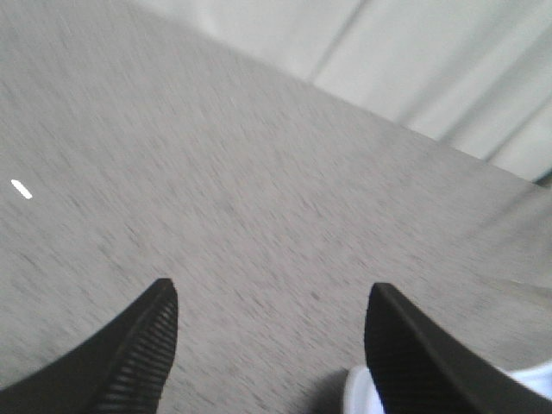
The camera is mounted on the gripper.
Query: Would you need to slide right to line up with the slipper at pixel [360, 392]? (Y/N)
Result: Y
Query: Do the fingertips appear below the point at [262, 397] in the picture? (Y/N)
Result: N
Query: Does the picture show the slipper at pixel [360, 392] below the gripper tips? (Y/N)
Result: Y
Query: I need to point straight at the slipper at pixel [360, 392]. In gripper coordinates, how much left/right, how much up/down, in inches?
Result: right: 1.7 and down: 3.9
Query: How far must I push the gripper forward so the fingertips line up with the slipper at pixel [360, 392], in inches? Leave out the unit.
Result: 2.7
